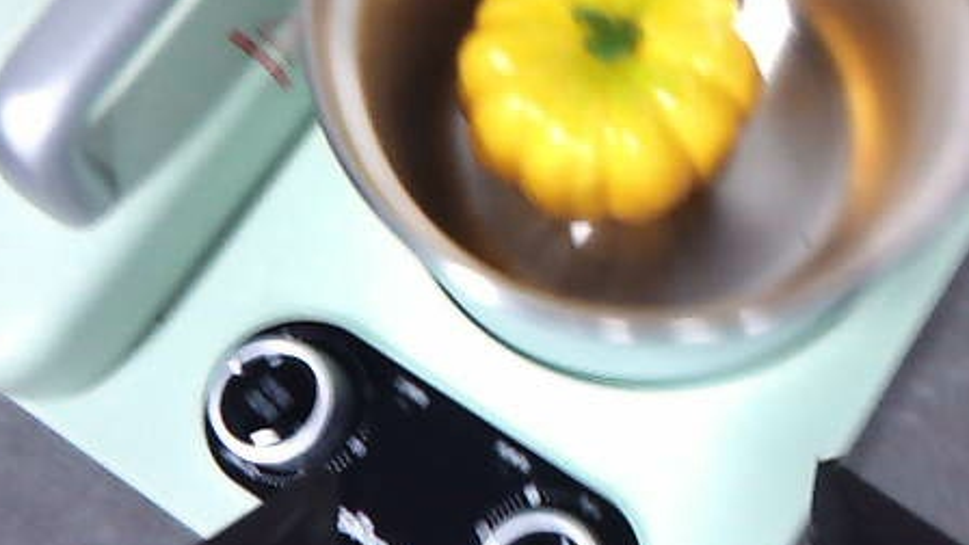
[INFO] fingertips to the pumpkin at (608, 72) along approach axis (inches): 5.4
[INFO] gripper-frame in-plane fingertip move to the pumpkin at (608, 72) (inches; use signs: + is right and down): +0.3, -1.1
